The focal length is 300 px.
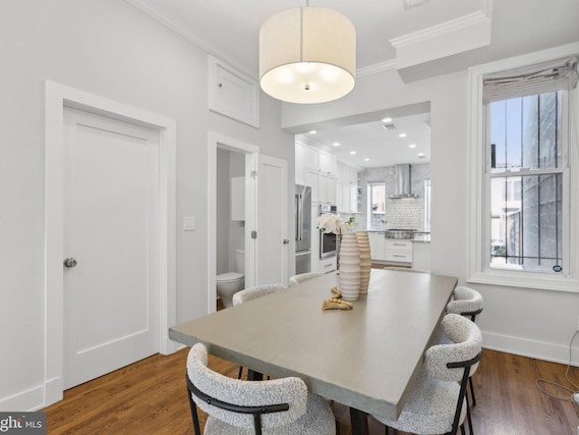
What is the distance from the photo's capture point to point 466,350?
994 millimetres

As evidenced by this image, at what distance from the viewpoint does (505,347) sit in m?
2.55

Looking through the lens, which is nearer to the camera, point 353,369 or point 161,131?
point 353,369

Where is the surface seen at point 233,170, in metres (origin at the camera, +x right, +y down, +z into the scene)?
(-0.89, -0.75, 4.82)

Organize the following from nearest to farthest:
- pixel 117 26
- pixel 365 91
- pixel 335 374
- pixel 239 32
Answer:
pixel 335 374
pixel 117 26
pixel 239 32
pixel 365 91

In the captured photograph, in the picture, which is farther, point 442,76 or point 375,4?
point 442,76

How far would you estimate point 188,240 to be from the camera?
276cm

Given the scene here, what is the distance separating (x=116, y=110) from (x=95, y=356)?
1.79 metres

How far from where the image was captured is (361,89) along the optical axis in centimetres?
326

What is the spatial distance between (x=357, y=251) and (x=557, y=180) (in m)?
2.19

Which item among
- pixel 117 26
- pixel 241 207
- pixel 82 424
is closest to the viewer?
pixel 82 424

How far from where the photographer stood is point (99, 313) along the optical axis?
2.25 meters

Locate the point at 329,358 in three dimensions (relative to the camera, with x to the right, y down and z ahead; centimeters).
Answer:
(13, 45, 95)

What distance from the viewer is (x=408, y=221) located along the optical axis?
7942 mm

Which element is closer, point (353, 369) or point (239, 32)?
point (353, 369)

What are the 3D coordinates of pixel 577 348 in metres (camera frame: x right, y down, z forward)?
(2.31, 1.05, 2.29)

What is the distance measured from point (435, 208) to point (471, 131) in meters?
0.76

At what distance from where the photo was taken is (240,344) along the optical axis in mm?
1067

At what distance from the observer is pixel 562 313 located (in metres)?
2.36

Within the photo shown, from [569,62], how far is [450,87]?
0.85 m

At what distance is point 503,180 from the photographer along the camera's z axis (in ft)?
8.73

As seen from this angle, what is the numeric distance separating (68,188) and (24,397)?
128 cm

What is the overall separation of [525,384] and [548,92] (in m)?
2.36
